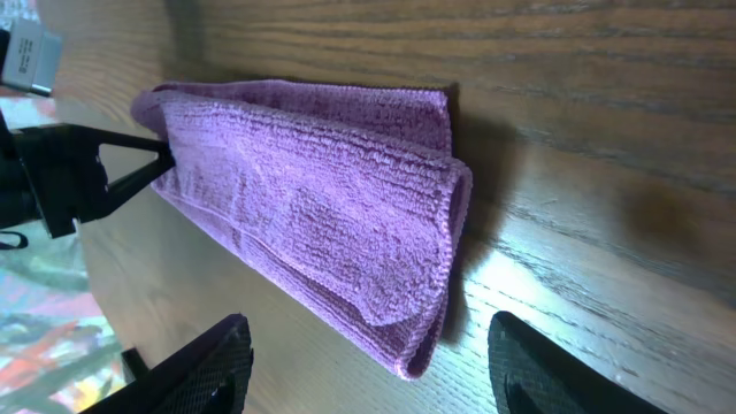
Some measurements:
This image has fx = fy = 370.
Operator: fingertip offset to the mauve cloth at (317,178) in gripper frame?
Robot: 0.8 inches left, then 0.5 inches up, then 3.3 inches forward
